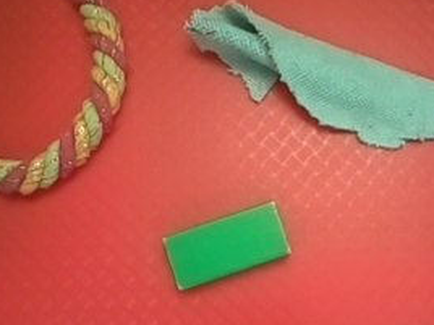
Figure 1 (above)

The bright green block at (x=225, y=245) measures one inch across.
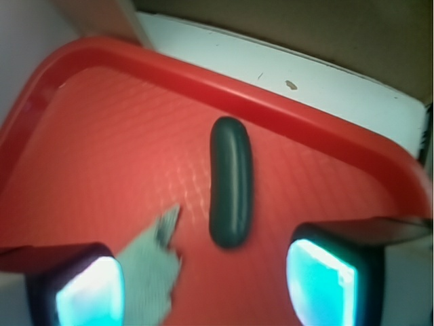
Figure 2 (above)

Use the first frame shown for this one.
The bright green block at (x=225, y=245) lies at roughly eleven inches from the camera.
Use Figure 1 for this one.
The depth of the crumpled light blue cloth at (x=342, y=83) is eleven inches.
